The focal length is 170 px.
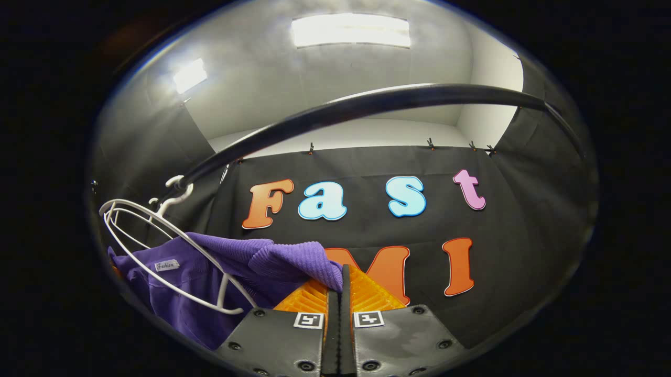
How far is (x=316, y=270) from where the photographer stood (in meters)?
0.11

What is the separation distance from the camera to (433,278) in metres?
0.51

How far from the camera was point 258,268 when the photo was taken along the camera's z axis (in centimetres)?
12.9

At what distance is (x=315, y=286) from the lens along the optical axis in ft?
0.35

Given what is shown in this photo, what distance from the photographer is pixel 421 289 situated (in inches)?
19.37
